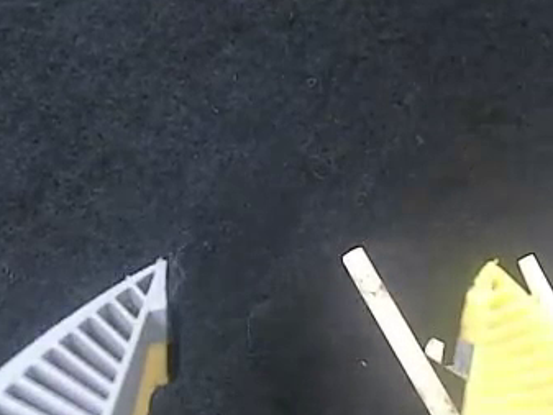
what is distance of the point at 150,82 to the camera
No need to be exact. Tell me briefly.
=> Its depth is about 0.19 m.
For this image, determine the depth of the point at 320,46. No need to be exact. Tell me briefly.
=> 0.20 m from the camera.
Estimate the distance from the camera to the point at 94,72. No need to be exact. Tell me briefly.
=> Estimated at 0.19 m.
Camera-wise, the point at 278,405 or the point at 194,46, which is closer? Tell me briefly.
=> It looks like the point at 278,405 is nearer.
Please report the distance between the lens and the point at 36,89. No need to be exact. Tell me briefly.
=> 0.18 m or so.
